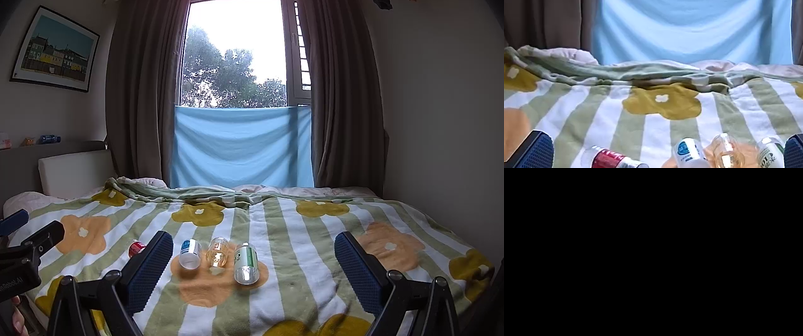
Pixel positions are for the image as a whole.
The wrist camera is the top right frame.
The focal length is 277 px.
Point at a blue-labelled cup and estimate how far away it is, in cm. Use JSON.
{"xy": [690, 159], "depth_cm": 48.5}
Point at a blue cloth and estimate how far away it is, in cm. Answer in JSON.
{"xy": [692, 9], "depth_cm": 142.9}
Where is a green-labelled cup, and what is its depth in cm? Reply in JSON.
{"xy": [773, 165], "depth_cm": 44.9}
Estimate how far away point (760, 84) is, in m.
0.921
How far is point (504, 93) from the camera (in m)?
0.722
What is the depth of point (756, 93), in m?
0.877
